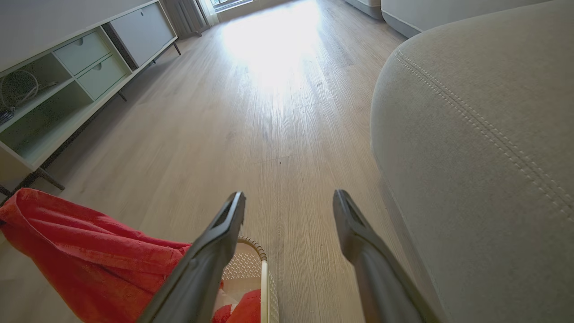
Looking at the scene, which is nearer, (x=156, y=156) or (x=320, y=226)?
(x=320, y=226)

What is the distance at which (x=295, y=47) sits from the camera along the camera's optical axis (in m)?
1.563

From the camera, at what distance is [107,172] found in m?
1.030

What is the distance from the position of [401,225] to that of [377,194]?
0.102m

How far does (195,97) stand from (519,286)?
60.38 inches

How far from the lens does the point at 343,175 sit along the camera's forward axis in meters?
0.642

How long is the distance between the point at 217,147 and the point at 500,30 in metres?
0.872

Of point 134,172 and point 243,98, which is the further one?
point 243,98

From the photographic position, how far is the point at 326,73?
113.2 cm

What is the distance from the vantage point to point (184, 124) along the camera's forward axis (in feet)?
3.805

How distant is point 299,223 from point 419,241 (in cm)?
29.4

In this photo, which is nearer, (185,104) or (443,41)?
(443,41)

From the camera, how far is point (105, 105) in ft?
5.846

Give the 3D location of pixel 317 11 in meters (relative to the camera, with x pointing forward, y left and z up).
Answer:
(2.139, -0.305, 1.457)

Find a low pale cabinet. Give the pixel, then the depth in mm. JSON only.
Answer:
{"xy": [67, 67], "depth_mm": 1130}

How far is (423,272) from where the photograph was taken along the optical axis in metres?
0.415

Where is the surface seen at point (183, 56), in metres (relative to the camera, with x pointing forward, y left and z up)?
(2.295, 1.075, 1.097)

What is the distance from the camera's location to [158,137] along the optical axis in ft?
3.736
